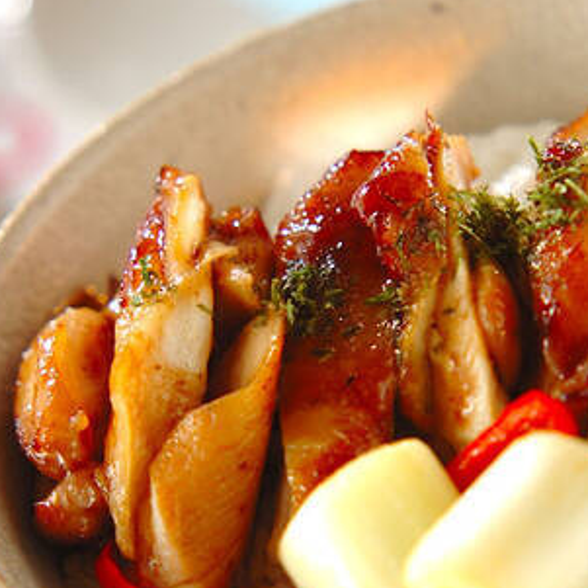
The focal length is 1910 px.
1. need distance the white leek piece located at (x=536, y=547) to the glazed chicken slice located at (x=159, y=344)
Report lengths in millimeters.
65 mm.
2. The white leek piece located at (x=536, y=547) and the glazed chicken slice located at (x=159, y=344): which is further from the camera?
The glazed chicken slice.
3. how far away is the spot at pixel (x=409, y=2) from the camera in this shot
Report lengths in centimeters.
28.4 cm.
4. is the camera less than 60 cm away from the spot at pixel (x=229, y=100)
Yes.
